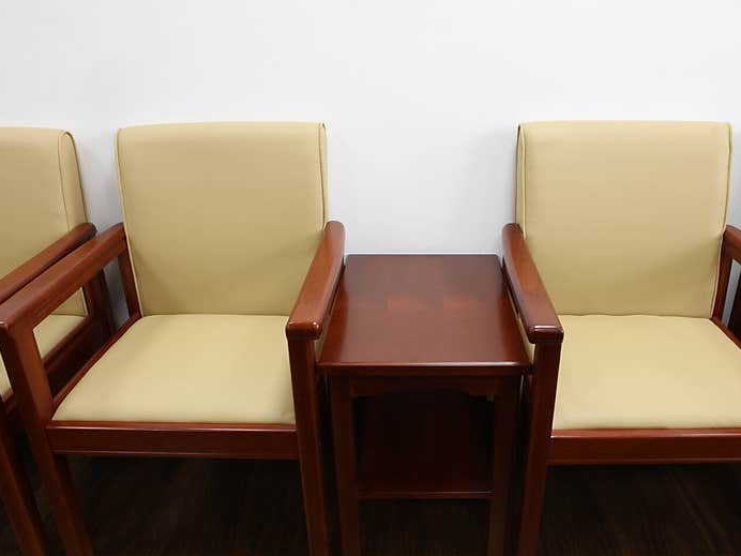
- Who's farther from the camera here, the beige backrest cushion at (625,212) or the wooden chair frame at (690,441)? Use a full sentence.
- Of the beige backrest cushion at (625,212) and the wooden chair frame at (690,441), the camera is farther from the beige backrest cushion.
- Does the beige backrest cushion at (625,212) surpass 0.4 m in width? Reply YES or NO.
- YES.
